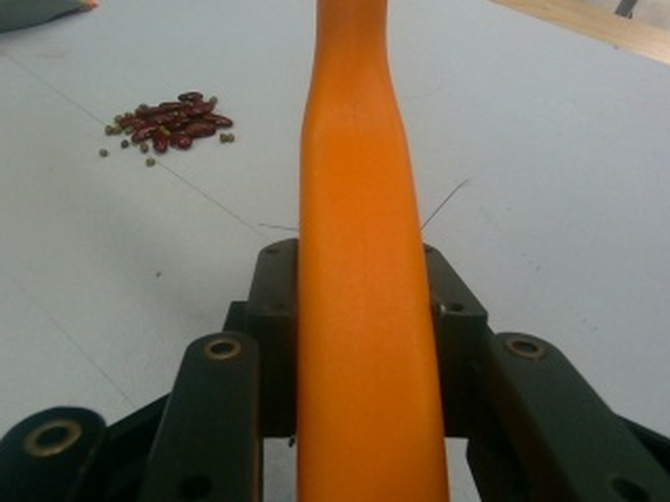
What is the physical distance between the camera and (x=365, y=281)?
81 mm

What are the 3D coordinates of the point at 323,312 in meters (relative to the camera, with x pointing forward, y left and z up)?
(0.078, 0.002, -0.011)

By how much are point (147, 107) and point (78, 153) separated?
0.161ft

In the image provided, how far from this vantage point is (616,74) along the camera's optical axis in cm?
32.6

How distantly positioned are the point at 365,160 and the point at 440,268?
2.7cm

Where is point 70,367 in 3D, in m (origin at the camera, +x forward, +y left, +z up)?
(0.174, 0.106, -0.046)

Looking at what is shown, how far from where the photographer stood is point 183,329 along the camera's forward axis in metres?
0.188

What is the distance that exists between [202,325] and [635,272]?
20.2 cm

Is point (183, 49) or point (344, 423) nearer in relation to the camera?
point (344, 423)

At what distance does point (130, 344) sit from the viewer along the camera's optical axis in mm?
182

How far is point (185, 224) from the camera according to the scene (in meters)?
0.220

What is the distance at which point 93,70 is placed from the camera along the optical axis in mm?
289

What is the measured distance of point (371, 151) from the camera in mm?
95

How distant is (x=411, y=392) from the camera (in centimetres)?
7.2

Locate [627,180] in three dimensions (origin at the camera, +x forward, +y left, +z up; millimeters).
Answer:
(262, -161, 39)

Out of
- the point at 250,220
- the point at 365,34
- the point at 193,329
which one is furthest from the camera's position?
the point at 250,220

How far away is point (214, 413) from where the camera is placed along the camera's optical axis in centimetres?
5.8

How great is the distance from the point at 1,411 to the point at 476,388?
0.575ft

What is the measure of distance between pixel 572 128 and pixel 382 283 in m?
0.259

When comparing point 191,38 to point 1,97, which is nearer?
point 1,97

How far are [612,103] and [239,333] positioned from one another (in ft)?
1.051

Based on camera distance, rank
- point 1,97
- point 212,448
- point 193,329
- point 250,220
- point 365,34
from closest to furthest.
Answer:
point 212,448 < point 365,34 < point 193,329 < point 250,220 < point 1,97

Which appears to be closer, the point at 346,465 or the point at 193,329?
the point at 346,465
